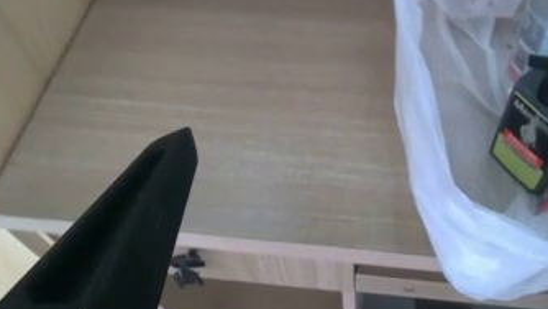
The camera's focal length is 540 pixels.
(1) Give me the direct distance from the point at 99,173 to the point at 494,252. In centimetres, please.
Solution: 34.3 centimetres
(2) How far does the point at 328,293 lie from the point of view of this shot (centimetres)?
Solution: 99.6 centimetres
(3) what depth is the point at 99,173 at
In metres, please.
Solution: 0.503 metres
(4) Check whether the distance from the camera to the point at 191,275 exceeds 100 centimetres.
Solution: no
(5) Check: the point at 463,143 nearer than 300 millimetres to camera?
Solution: no
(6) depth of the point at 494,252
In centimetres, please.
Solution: 34.5 centimetres
